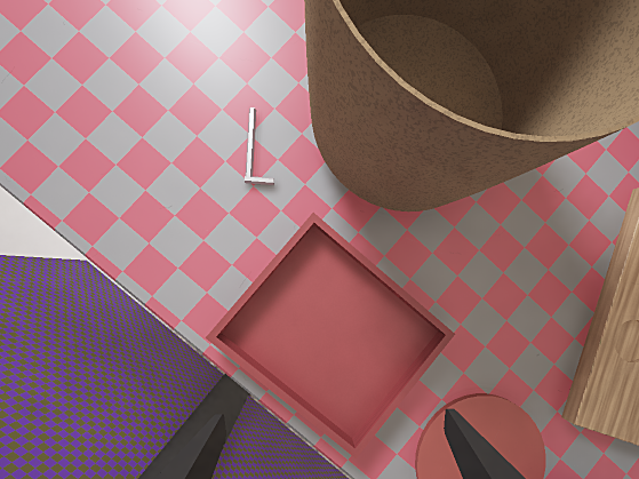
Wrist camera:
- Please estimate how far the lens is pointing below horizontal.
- Approx. 83 degrees
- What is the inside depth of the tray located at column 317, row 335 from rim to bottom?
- Approx. 0.011m
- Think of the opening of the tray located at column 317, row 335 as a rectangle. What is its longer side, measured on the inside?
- Approx. 0.102m
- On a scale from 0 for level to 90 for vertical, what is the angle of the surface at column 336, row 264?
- Approx. 0 degrees
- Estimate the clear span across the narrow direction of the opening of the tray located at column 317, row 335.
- Approx. 0.084m
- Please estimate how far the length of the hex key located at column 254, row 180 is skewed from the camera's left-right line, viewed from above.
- Approx. 87 degrees
